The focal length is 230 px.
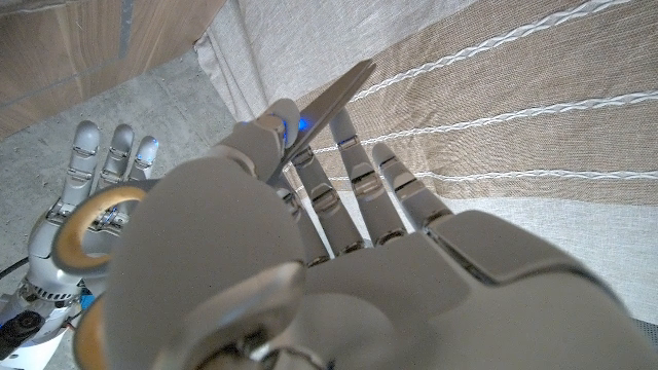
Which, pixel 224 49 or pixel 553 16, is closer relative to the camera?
pixel 553 16

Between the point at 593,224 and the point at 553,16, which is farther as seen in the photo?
the point at 593,224

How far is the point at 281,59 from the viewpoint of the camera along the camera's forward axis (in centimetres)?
57.9

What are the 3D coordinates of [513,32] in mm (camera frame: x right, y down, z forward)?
(246, -188, 298)

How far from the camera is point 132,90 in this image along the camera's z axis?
0.686m

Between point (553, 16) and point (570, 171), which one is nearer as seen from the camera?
point (553, 16)

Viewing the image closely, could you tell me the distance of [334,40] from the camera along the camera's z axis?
46.7 centimetres

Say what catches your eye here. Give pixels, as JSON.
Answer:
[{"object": "blades", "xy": [331, 101]}]

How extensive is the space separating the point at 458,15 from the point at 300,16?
0.302 m

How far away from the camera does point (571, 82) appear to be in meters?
0.296

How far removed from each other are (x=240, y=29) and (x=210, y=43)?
0.572 feet

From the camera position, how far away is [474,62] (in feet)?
1.121

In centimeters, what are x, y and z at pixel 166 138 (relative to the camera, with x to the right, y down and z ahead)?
(-51.6, -15.5, 74.7)

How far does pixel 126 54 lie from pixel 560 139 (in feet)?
2.704

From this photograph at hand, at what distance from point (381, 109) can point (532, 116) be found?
251 millimetres

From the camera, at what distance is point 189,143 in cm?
79.5

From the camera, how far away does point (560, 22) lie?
0.270 meters

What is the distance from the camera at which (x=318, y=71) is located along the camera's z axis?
1.768 feet
